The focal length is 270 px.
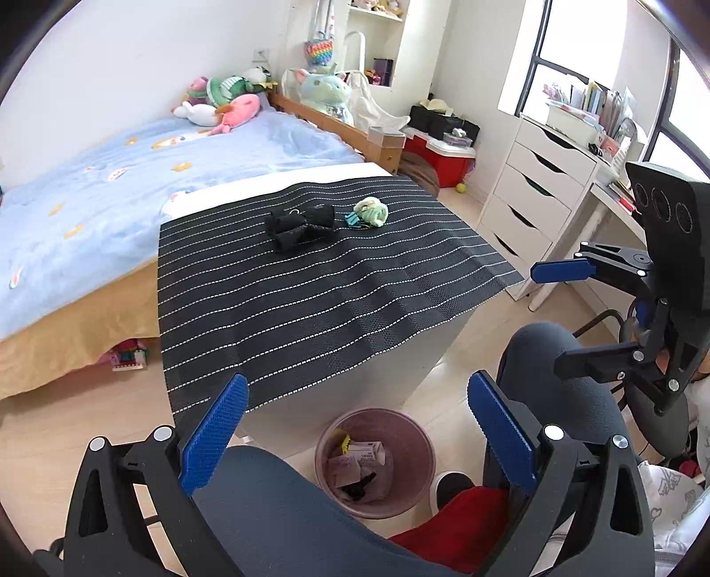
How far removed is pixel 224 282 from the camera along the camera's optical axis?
0.837 ft

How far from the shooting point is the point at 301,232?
284mm

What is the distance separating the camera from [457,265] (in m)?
0.322

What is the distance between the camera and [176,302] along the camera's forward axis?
23.0 cm

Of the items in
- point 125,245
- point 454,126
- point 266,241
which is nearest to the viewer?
point 266,241

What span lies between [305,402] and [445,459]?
1.589 ft

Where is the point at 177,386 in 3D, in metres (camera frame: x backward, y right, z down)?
(-0.179, -0.147, 0.069)

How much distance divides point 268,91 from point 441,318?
4.774 ft

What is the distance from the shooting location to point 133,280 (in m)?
0.403

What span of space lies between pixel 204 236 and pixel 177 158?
25.36 inches

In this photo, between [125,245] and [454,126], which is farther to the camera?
[454,126]

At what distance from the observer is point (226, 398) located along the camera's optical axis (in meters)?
0.090

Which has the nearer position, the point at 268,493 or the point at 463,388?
the point at 268,493

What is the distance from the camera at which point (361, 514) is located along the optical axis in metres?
0.336

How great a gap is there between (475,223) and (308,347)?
144.6 cm

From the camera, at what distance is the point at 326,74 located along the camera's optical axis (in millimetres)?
923

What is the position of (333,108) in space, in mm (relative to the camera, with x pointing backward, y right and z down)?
(-1013, -114, -873)
